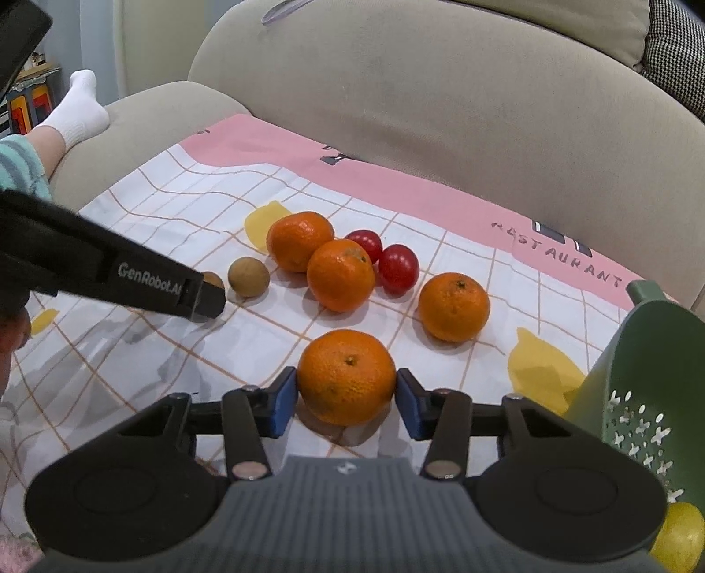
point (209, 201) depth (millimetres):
293
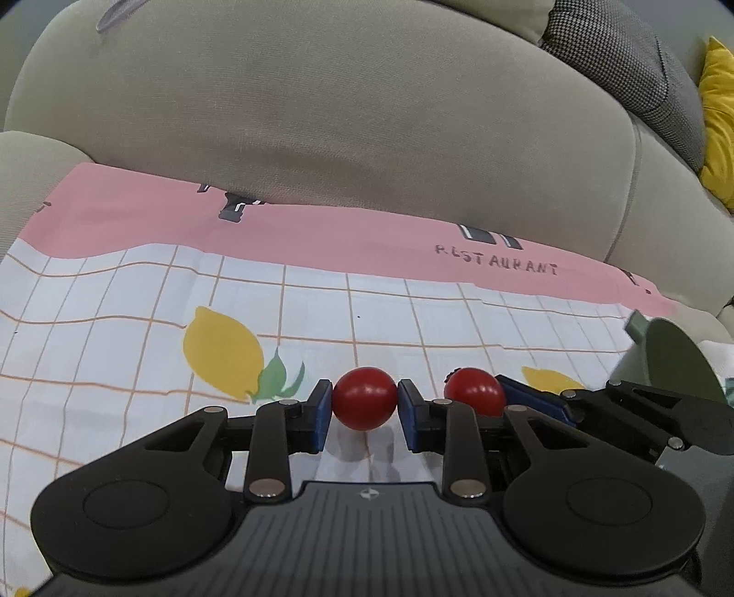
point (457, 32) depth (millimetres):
298
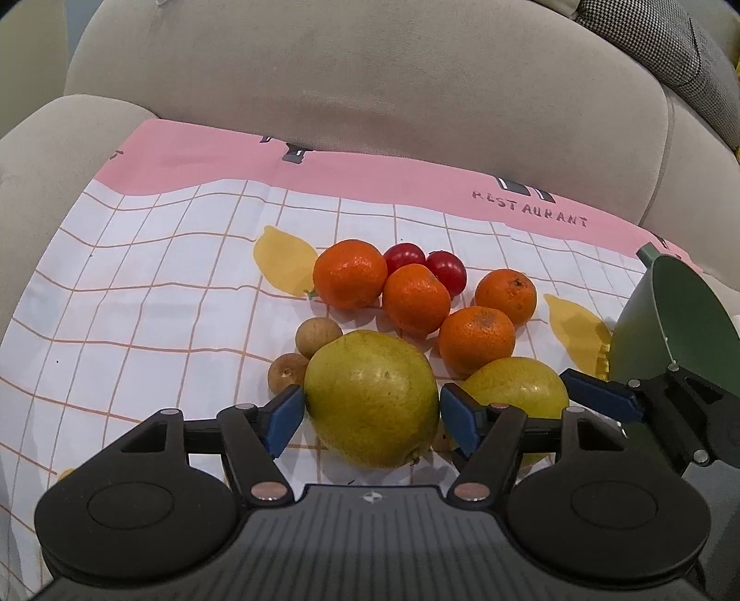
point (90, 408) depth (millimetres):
160
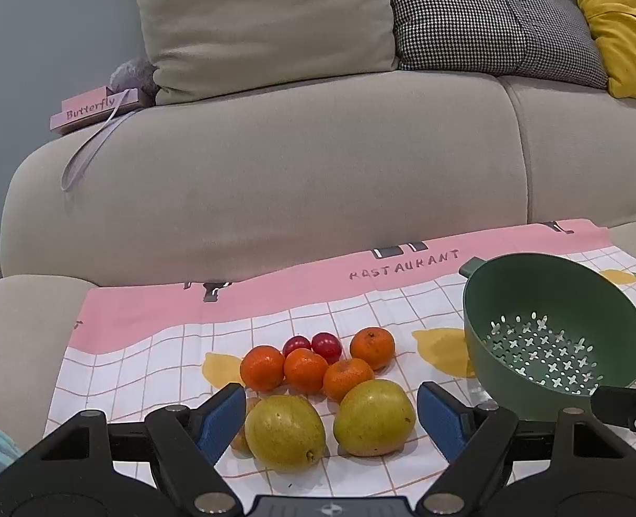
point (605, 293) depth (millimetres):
340
